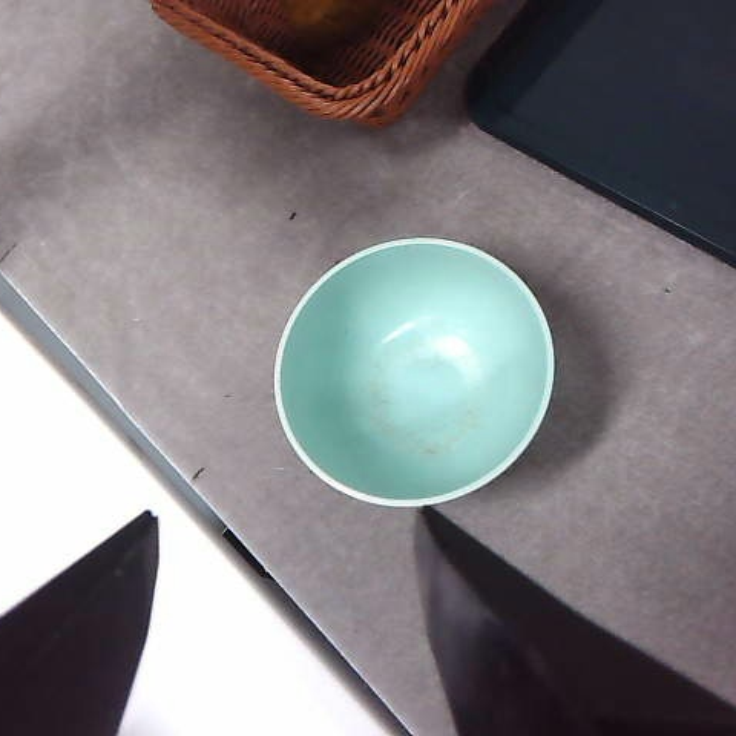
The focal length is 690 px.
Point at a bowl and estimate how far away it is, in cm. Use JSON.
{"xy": [416, 359], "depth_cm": 34.6}
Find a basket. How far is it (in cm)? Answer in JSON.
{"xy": [402, 57], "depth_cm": 33.1}
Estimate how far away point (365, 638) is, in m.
0.324
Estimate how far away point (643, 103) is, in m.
0.343
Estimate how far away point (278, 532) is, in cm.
35.4
